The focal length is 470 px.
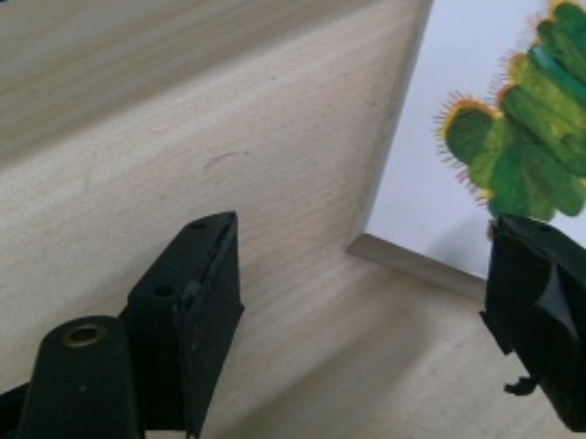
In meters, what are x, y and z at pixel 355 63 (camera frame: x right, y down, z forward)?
(0.019, -0.047, 0.140)

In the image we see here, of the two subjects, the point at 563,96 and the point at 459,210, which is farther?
the point at 563,96

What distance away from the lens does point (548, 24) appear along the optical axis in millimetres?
142

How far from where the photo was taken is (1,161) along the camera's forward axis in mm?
113

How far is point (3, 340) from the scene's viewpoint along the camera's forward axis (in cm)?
10.1

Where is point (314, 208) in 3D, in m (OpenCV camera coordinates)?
(0.006, -0.003, 0.122)

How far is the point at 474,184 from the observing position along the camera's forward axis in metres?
0.107

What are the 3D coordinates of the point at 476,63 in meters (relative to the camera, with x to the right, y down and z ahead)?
(0.053, -0.045, 0.132)

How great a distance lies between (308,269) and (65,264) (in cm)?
5.5

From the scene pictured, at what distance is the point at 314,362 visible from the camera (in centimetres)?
10.9

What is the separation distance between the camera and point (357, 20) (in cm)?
14.6

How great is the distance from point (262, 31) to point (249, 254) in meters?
0.067

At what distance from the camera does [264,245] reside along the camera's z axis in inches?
4.60

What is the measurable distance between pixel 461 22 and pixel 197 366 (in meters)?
0.122

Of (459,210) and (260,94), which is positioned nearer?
(459,210)

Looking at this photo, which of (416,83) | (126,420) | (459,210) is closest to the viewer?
(126,420)

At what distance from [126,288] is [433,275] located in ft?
0.242

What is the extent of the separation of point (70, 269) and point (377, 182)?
7.5 centimetres

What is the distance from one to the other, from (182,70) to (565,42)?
0.380 feet

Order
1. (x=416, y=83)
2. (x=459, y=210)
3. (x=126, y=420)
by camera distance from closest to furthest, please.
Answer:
(x=126, y=420)
(x=459, y=210)
(x=416, y=83)

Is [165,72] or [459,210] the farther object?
[165,72]

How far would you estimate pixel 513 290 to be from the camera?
85mm

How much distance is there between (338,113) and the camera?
133mm
